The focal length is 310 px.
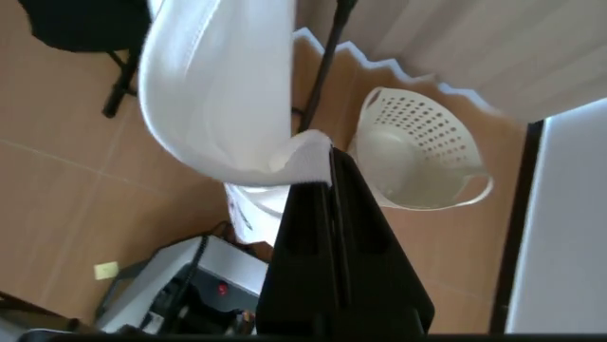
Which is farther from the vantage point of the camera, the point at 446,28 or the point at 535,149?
the point at 535,149

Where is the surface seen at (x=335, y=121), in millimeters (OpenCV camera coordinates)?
(146, -210, 1323)

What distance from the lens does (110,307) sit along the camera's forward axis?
0.88 metres

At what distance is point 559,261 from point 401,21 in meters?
1.00

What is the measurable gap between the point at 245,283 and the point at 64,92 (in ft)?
3.38

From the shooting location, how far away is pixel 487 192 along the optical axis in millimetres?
927

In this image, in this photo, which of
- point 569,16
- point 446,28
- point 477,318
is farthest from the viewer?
point 477,318

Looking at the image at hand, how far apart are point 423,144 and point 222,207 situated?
0.83 m

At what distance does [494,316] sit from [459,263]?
24.6 cm

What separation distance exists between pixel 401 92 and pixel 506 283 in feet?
2.98

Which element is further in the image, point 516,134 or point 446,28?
point 516,134

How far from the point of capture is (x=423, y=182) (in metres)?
1.21

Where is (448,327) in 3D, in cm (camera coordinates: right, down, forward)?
(59.3, 63.0, 123.6)

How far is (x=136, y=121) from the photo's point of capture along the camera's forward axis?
1220 mm

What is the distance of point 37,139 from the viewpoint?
1159 mm

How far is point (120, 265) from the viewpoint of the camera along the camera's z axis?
3.665ft

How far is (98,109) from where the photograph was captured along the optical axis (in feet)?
3.96

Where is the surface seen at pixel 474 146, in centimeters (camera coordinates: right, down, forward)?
(57.5, -7.9, 102.0)

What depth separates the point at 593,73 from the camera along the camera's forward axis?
1017 millimetres

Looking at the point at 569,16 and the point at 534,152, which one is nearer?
the point at 569,16

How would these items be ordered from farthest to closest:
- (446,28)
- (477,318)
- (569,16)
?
(477,318), (446,28), (569,16)

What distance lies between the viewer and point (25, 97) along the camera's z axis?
1178 millimetres

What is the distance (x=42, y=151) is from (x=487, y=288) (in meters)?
1.84
